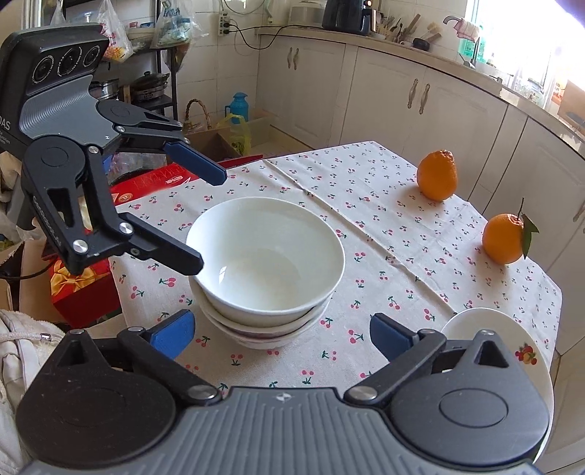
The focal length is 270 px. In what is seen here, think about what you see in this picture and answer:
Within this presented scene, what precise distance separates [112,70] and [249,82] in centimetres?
96.6

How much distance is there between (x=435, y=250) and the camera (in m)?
0.347

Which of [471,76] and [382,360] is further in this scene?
[471,76]

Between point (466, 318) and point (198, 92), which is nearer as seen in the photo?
point (466, 318)

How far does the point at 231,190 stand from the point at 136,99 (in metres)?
1.310

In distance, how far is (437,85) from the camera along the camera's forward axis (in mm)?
811

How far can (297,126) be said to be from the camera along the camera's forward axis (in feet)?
5.239

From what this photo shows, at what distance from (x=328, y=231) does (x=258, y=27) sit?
6.203ft

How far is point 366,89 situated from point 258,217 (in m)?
1.232

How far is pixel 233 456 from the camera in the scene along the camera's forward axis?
37 millimetres

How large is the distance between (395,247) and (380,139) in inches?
40.73

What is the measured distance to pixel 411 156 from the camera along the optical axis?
1073mm

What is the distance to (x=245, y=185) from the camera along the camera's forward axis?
0.402m

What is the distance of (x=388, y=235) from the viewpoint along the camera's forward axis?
35.5 cm

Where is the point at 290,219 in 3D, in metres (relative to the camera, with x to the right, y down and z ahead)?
(0.005, -0.024, 0.205)

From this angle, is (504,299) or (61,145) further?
(504,299)

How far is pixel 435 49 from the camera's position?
104.4 cm

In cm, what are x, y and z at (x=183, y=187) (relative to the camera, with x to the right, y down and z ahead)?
(-15.0, -9.6, 38.3)

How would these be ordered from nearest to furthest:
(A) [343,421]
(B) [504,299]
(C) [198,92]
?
(A) [343,421], (B) [504,299], (C) [198,92]

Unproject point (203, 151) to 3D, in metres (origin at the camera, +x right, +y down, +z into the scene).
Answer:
(-0.349, -0.432, 1.095)

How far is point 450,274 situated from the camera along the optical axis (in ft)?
1.043

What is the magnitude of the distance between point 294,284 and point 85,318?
46.2 centimetres

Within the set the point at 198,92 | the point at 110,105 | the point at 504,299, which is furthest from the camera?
the point at 198,92
